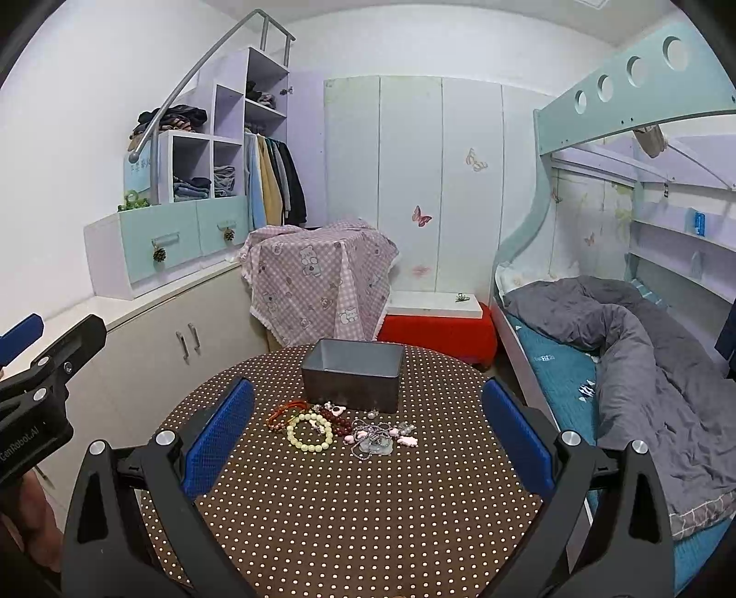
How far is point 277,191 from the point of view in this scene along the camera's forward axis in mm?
1385

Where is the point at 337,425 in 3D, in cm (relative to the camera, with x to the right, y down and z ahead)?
(-4.1, 17.6, 37.3)

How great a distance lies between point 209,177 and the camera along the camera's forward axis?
101.3 cm

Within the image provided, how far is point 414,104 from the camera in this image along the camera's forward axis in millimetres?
1457

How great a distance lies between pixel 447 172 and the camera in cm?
157.7

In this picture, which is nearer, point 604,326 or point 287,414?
point 287,414

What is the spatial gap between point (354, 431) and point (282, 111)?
1908mm

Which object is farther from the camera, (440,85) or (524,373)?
(440,85)

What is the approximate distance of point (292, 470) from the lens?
292mm

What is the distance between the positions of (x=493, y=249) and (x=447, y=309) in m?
0.530

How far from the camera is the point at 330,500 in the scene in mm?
253

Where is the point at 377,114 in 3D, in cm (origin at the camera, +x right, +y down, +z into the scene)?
(6.7, -117.0, 151.9)

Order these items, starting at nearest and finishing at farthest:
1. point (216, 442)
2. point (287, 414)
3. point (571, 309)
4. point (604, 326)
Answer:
point (216, 442) < point (287, 414) < point (604, 326) < point (571, 309)

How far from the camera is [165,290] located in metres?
0.789

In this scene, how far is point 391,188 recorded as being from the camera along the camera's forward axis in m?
1.680

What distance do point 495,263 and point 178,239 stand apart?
5.669 feet

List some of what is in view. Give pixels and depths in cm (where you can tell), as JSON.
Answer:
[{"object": "open grey metal box", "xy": [353, 375], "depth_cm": 38.4}, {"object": "stand", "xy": [318, 276], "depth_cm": 117.0}, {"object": "grey duvet", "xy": [644, 350]}, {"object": "cream bead bracelet", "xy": [309, 433]}, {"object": "red box", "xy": [437, 334], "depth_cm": 156.6}, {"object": "brown polka-dot cloth", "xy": [368, 515], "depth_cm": 23.5}]

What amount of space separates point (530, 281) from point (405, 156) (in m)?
1.093
